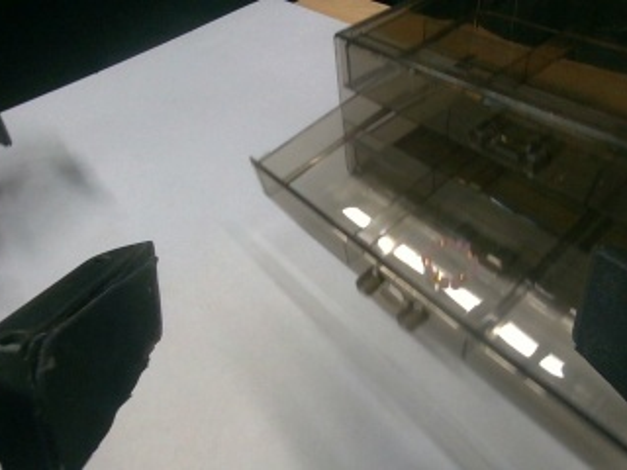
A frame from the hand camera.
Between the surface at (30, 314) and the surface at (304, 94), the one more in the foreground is the surface at (30, 314).
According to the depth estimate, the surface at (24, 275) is 29.2 centimeters from the camera.
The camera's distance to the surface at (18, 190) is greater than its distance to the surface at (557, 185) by 17.9 centimeters.
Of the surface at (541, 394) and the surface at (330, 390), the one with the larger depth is the surface at (330, 390).
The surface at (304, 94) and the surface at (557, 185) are 26.6 centimeters apart.
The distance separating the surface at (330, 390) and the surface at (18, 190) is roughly 31.3 centimeters.
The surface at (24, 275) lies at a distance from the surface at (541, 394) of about 31.3 centimeters.
